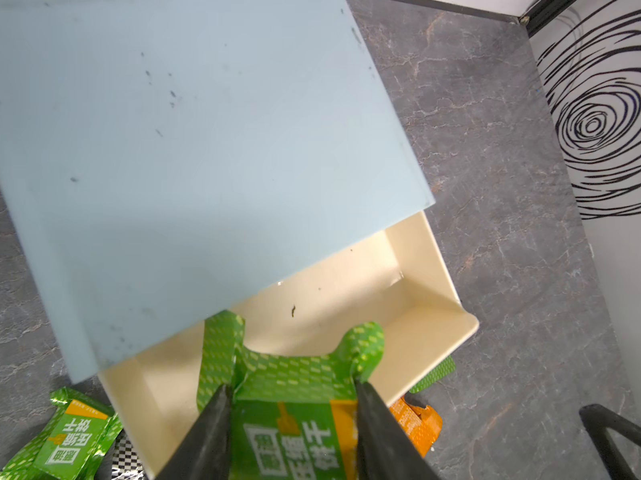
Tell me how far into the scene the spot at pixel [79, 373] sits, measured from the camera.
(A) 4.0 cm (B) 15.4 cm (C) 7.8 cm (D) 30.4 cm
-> (C) 7.8 cm
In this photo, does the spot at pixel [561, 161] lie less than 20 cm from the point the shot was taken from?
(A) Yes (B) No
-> (B) No
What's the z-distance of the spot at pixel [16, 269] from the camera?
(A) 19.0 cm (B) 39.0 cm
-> (A) 19.0 cm
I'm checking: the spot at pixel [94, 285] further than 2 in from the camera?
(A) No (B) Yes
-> (B) Yes
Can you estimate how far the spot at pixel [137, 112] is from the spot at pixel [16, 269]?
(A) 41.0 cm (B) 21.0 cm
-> (B) 21.0 cm
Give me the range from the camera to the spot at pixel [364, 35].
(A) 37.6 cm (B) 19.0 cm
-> (A) 37.6 cm
